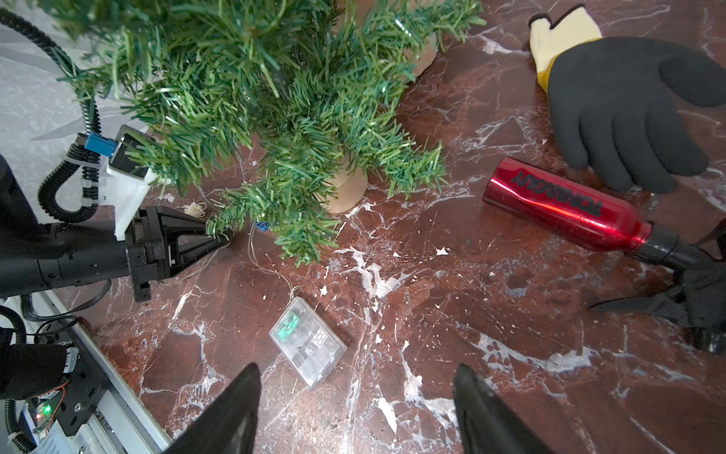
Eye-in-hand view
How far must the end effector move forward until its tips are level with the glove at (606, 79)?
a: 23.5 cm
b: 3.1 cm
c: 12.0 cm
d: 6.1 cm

a

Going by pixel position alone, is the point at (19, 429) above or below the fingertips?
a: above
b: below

b

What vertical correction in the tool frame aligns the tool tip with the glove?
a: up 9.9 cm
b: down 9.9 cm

a

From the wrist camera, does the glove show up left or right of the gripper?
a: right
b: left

a

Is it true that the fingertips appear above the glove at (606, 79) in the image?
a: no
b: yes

a

